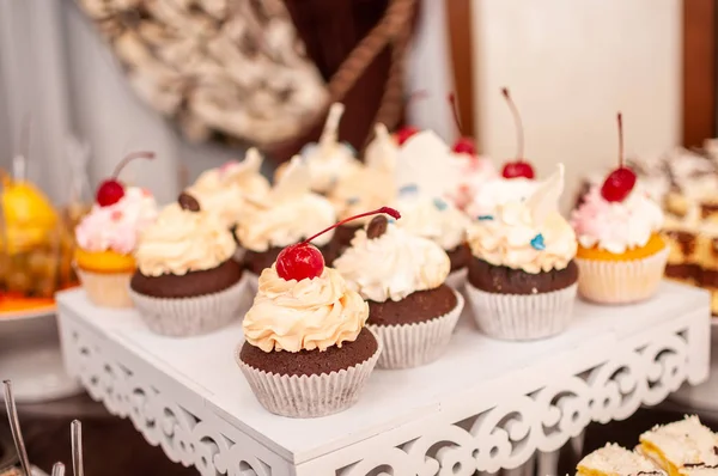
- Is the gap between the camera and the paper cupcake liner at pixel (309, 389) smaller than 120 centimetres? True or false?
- True.
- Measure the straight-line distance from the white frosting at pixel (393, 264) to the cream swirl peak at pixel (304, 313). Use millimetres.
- About 87 millimetres.
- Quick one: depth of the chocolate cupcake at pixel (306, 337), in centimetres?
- 69 centimetres, roughly.
